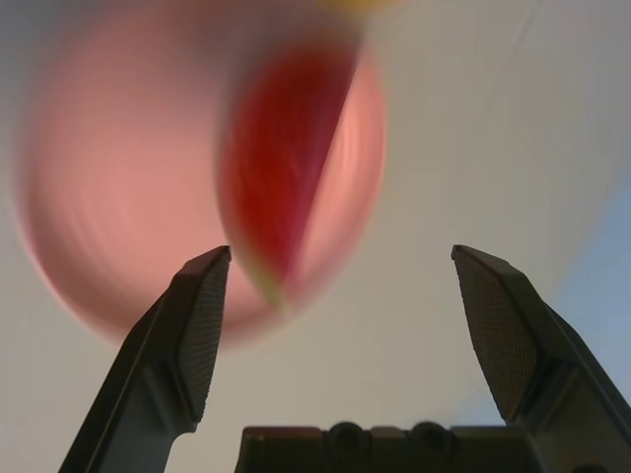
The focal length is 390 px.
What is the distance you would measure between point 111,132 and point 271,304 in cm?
13.7

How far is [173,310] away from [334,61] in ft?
0.551

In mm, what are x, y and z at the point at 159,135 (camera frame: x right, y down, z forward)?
(-70, -47, 179)

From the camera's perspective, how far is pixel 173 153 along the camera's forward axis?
186 mm

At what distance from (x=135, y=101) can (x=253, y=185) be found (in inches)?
2.84

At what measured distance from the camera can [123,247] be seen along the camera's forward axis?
0.191 meters

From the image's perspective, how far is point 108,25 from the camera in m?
0.155

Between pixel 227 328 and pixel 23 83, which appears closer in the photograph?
pixel 23 83

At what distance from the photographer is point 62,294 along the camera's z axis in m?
0.188

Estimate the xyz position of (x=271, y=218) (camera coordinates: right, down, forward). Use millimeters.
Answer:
(-23, -10, 229)

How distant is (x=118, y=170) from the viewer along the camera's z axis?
0.175m

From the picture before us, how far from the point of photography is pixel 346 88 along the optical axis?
217 millimetres

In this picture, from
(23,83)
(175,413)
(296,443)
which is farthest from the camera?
(23,83)

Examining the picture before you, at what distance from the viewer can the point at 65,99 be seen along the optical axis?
0.516ft

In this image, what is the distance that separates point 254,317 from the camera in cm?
24.7

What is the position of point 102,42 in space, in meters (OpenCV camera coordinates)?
(-0.085, -0.079, 0.156)

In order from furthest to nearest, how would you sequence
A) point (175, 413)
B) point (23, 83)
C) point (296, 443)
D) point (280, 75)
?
1. point (280, 75)
2. point (23, 83)
3. point (175, 413)
4. point (296, 443)

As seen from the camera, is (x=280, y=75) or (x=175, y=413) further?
(x=280, y=75)

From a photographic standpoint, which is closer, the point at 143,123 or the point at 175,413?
the point at 175,413

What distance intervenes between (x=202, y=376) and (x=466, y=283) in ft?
0.263

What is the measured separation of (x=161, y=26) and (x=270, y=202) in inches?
3.98

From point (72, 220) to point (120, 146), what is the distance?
0.042m

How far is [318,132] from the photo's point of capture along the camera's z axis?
0.220 meters
